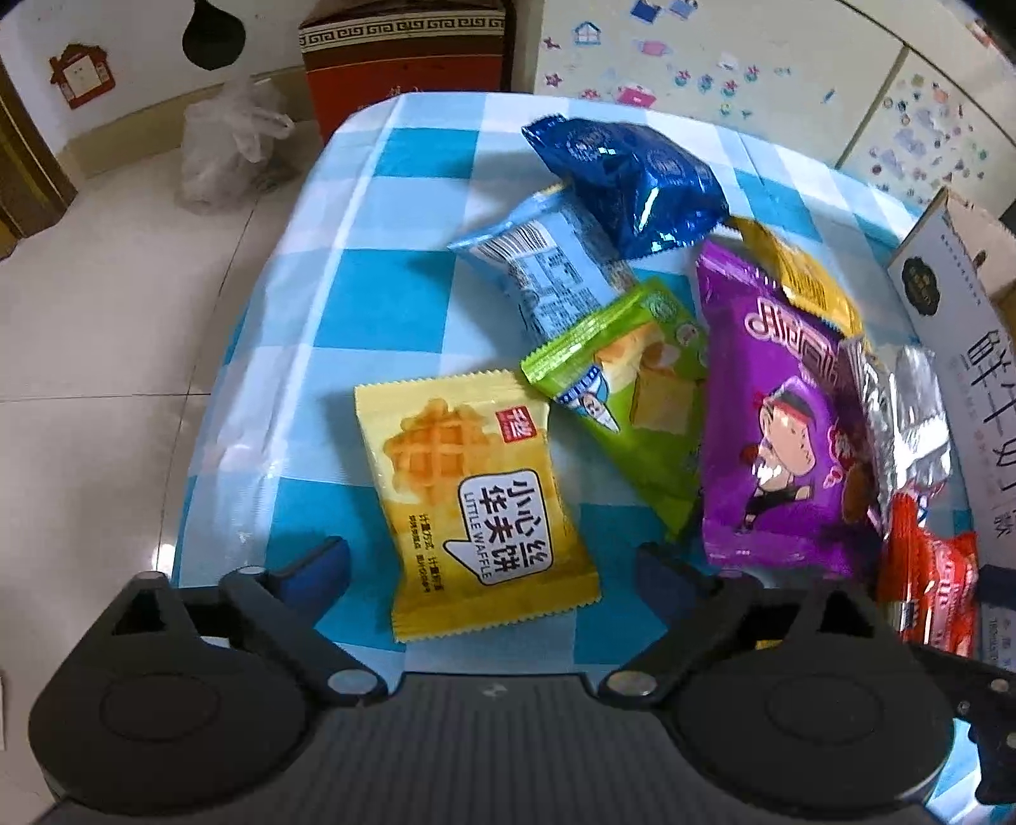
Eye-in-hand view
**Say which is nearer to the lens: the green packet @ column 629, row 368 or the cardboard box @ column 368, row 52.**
the green packet

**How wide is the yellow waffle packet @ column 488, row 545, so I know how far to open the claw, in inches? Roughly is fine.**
2 in

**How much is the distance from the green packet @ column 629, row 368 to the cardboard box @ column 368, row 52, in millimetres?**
440 mm

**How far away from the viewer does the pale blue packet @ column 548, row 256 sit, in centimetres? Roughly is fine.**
17 cm

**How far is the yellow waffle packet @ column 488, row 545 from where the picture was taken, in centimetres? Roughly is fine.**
14 cm

